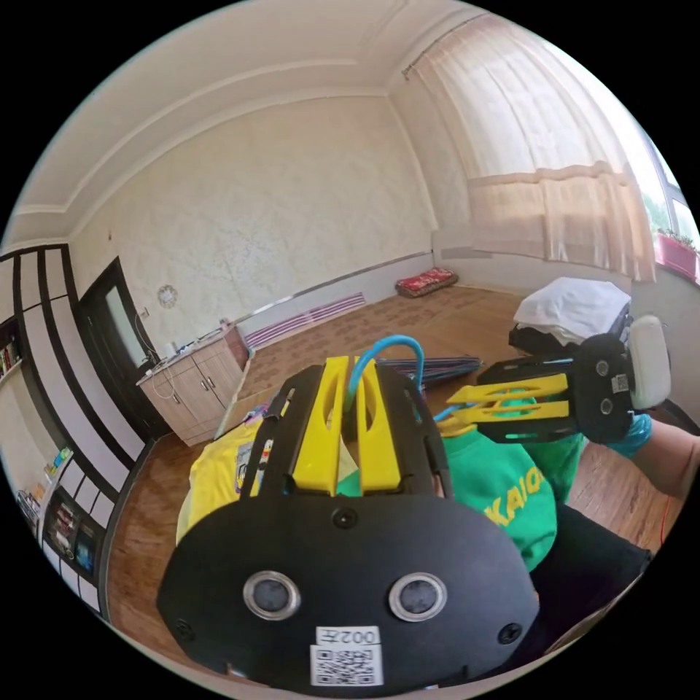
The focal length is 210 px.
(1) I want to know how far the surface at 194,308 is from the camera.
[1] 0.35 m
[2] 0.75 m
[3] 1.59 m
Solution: [3] 1.59 m
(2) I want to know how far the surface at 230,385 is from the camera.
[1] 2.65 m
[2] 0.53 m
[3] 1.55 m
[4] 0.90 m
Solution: [3] 1.55 m
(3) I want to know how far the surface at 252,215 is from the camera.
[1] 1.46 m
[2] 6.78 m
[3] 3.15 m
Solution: [1] 1.46 m
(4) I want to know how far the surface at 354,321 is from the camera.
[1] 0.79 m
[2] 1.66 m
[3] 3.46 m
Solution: [2] 1.66 m
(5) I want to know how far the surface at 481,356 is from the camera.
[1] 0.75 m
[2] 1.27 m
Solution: [1] 0.75 m
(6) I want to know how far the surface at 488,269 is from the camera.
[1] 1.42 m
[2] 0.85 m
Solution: [1] 1.42 m
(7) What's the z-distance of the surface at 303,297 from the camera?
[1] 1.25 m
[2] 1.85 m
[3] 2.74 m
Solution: [2] 1.85 m
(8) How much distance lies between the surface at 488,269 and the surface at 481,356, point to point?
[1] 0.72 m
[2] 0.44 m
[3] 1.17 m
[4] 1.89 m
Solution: [3] 1.17 m
